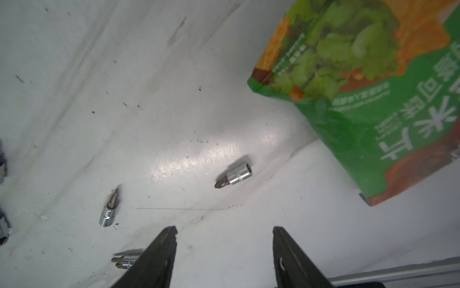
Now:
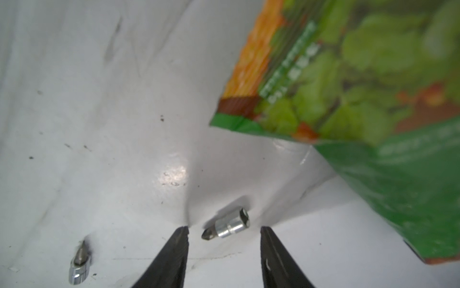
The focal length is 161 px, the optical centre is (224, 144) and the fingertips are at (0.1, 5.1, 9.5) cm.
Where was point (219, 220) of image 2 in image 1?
[230, 172]
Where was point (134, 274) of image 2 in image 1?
[151, 224]
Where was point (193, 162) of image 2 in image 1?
[216, 124]
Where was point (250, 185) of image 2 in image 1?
[255, 145]
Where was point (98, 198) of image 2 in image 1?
[137, 150]
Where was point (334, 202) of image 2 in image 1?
[313, 162]
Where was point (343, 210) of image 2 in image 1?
[319, 169]
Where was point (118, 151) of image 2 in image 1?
[163, 111]
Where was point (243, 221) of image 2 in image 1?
[249, 171]
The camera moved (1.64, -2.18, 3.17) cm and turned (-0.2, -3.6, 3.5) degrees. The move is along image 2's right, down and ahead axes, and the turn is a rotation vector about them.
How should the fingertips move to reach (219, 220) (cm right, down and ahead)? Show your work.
Match in image 1: (230, 172)
Lens distortion: small
Corrected for the turn = (230, 172) rotated by (0.2, 3.6, -3.5) degrees = (242, 171)
Shift in y = 171 - 220 = -49 px
Pixels from centre = 171 - 144 = 27 px
Depth = (focal length * move down - pixels from centre * move ahead) / shift = (161 * (-2.18) - 27 * 3.17) / (-49) = (-350.98 - 85.59) / (-49) = -436.57 / (-49) = 8.9 cm
Right of the camera ~ -0.3 cm
Down from the camera ~ 3.9 cm
Offset = (right, down, depth) - fingertips = (-0.3, 3.9, 8.9) - (0.1, 5.1, 9.5) = (-0.4, -1.2, -0.6) cm
Is that point where the fingertips would close? maybe
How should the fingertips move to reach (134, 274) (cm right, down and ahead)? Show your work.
Match in image 1: (151, 224)
Lens distortion: small
Corrected for the turn = (151, 224) rotated by (0.2, 3.6, -3.5) degrees = (168, 225)
Shift in y = 225 - 274 = -49 px
Pixels from centre = 225 - 144 = 81 px
Depth = (focal length * move down - pixels from centre * move ahead) / shift = (161 * (-2.18) - 81 * 3.17) / (-49) = (-350.98 - 256.77) / (-49) = -607.75 / (-49) = 12.4 cm
Right of the camera ~ -7.0 cm
Down from the camera ~ 9.3 cm
Offset = (right, down, depth) - fingertips = (-7.0, 9.3, 12.4) - (0.1, 5.1, 9.5) = (-7.1, 4.2, 2.9) cm
Is that point where the fingertips would close? no
